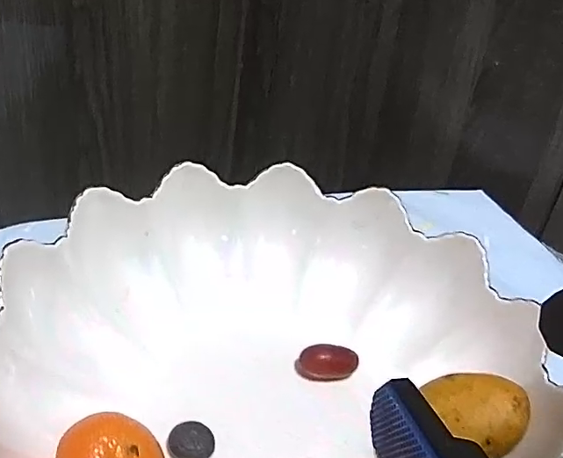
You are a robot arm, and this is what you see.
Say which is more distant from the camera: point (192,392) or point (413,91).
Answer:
point (413,91)
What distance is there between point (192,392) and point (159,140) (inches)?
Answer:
13.4 inches
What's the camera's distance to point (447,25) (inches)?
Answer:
18.2 inches
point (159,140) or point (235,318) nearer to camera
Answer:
point (235,318)
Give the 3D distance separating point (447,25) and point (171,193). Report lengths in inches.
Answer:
12.6 inches
